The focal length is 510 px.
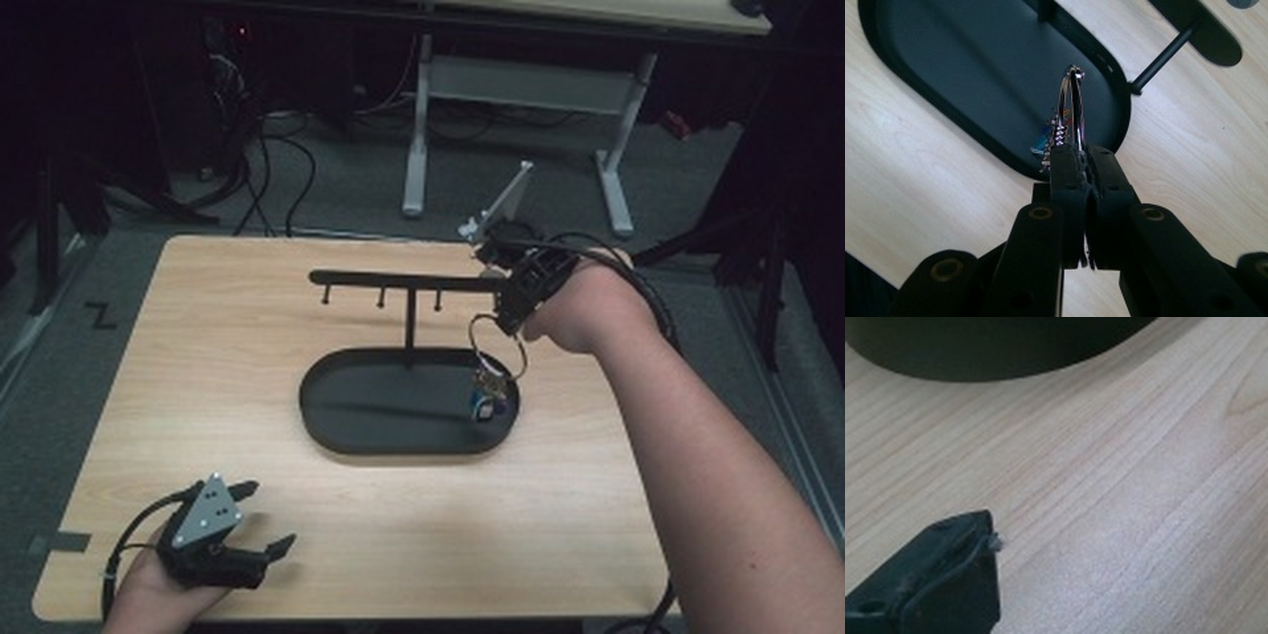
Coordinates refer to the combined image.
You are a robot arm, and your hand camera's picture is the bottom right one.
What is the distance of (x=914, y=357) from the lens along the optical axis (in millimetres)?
193

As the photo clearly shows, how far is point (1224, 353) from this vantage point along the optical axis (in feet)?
0.609

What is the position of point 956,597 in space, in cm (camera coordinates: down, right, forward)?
(1.9, -1.5, 8.3)

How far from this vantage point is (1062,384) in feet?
0.613

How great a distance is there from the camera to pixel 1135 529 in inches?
5.59

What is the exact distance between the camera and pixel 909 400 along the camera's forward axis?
19.3cm

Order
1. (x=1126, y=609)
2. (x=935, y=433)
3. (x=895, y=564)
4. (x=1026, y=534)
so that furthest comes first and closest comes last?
(x=935, y=433)
(x=1026, y=534)
(x=1126, y=609)
(x=895, y=564)

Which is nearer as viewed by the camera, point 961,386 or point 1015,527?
point 1015,527

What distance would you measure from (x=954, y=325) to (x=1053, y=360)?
0.113 ft

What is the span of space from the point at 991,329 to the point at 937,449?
4.3cm

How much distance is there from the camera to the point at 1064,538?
0.144m

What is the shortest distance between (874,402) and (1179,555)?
12.3cm

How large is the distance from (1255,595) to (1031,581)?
0.192ft

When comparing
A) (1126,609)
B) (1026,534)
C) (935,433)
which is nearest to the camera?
(1126,609)

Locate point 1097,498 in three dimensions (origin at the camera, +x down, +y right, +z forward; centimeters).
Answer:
(0.7, 1.3, 15.1)

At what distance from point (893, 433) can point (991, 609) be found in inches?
4.07

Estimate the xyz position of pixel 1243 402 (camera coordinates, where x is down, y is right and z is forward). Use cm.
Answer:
(-2.5, 6.3, 16.7)

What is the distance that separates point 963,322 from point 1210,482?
0.313 feet

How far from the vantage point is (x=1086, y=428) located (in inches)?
6.72

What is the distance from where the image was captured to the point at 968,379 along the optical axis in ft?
0.636

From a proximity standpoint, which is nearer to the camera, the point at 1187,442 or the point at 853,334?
the point at 1187,442

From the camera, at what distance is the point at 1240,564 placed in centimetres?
12.9

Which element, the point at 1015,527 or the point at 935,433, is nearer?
the point at 1015,527
